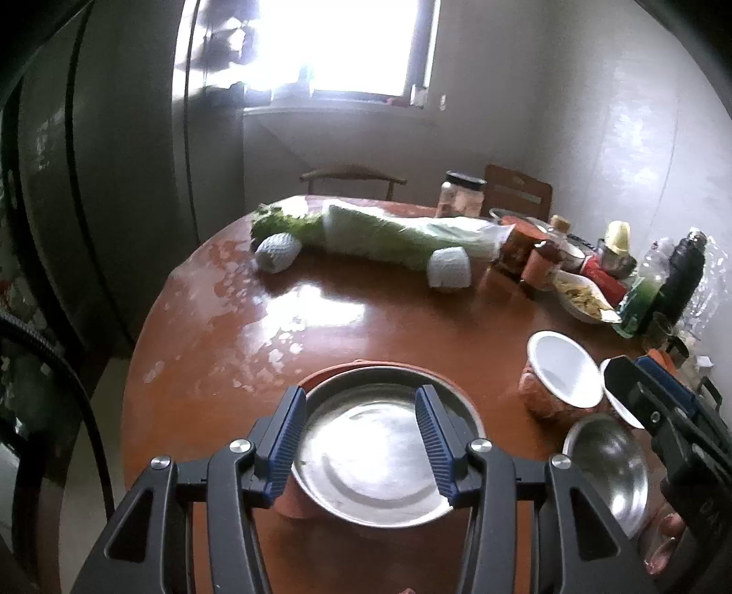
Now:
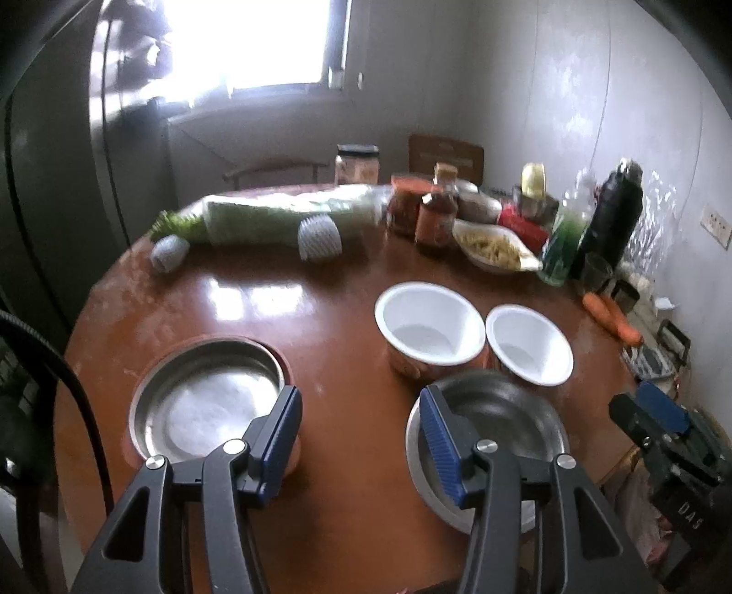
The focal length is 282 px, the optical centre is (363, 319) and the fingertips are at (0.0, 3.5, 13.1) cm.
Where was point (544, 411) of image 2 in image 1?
[636, 454]
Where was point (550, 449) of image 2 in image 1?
[638, 484]
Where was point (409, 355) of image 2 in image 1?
[560, 398]
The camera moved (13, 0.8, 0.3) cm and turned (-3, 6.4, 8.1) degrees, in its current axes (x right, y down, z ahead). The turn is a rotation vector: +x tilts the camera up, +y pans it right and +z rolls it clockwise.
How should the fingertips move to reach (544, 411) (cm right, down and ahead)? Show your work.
Same point in image 1: (636, 454)
Lens distortion: too large to triangulate
Estimated depth ≈ 20.5 cm
Right of the camera ≈ 16.3 cm
Down from the camera ≈ 8.3 cm
Offset = (right, down, depth) - fingertips = (16.3, 8.3, 20.5) - (0.0, 3.5, 13.1) = (16.3, 4.8, 7.4) cm
Would the fingertips close on that exact spot? no
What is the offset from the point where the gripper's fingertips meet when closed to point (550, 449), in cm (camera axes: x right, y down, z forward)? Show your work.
Same point in image 1: (638, 484)
Lens distortion: too large to triangulate
Estimated depth ≈ 18.7 cm
Right of the camera ≈ 16.4 cm
Down from the camera ≈ 11.5 cm
Offset = (right, down, depth) - fingertips = (16.4, 11.5, 18.7) - (0.0, 3.5, 13.1) = (16.4, 8.0, 5.6) cm
Would the fingertips close on that exact spot? no
